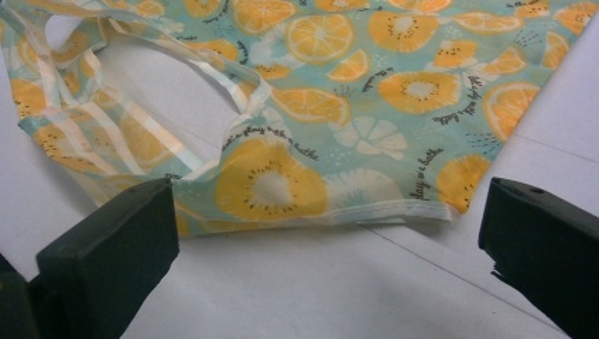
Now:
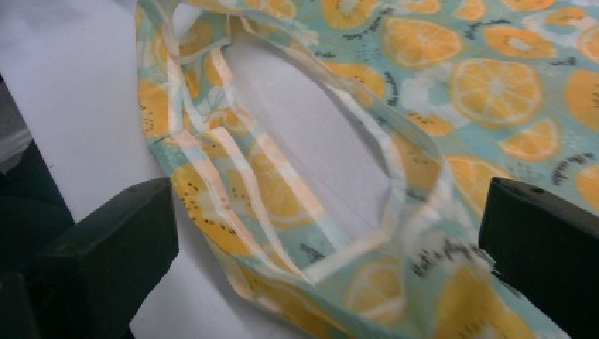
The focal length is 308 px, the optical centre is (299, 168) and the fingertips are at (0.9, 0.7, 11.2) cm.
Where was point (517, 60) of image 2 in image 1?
[335, 12]
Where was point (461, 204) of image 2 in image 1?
[274, 109]
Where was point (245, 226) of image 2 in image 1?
[106, 161]
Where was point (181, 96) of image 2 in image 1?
[58, 90]
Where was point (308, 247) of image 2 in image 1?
[171, 175]
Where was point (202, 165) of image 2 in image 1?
[64, 124]
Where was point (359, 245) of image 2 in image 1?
[211, 163]
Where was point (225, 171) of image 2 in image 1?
[89, 128]
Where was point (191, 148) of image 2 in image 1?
[55, 115]
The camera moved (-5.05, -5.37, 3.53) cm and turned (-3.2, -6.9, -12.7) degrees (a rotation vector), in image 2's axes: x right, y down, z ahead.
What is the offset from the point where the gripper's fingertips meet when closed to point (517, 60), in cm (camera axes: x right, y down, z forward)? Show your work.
In image 1: (335, 12)
Lens distortion: small
With the camera's turn undone = (335, 12) rotated by (3.2, 6.9, 12.7) degrees = (413, 2)
Parallax in x = 413 - 517 = -104 px
Pixels from centre = 413 - 299 = 114 px
Depth = (focal length * move right - pixels from centre * move ahead) / parallax = (308 * (-5.05) - 114 * 3.53) / (-104) = (-1555.4 - 402.42) / (-104) = -1957.82 / (-104) = 18.8 cm
Right of the camera ~ 13.5 cm
Down from the camera ~ -6.7 cm
From the fingertips = (right, down, depth) - fingertips = (13.5, -6.7, 18.8) - (0.9, 0.7, 11.2) = (12.6, -7.4, 7.6) cm
Between the fingers? no
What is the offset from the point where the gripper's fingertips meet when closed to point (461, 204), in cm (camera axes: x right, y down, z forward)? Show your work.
In image 1: (274, 109)
Lens distortion: small
With the camera's turn undone = (274, 109) rotated by (3.2, 6.9, 12.7) degrees = (326, 91)
Parallax in x = 326 - 461 = -135 px
Pixels from centre = 326 - 299 = 27 px
Depth = (focal length * move right - pixels from centre * move ahead) / parallax = (308 * (-5.05) - 27 * 3.53) / (-135) = (-1555.4 - 95.31) / (-135) = -1650.71 / (-135) = 12.2 cm
Right of the camera = (x - centre x) * depth / focal length = (461 - 299) * 12.2 / 308 = 6.4 cm
Down from the camera = (y - centre y) * depth / focal length = (204 - 168) * 12.2 / 308 = 1.4 cm
From the fingertips = (right, down, depth) - fingertips = (6.4, 1.4, 12.2) - (0.9, 0.7, 11.2) = (5.5, 0.7, 1.0) cm
Between the fingers? no
